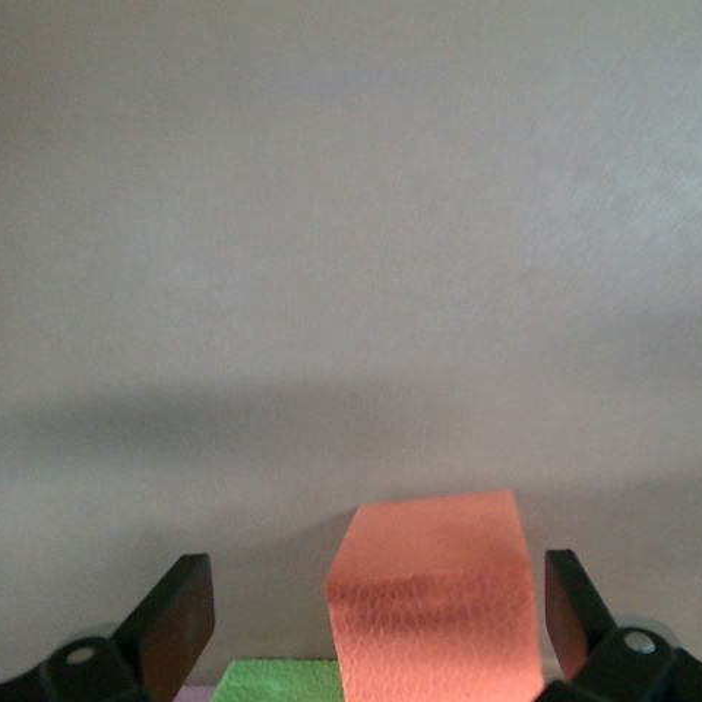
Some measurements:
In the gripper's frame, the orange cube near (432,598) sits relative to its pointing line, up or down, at 9 mm down.
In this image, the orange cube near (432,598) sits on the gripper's right.
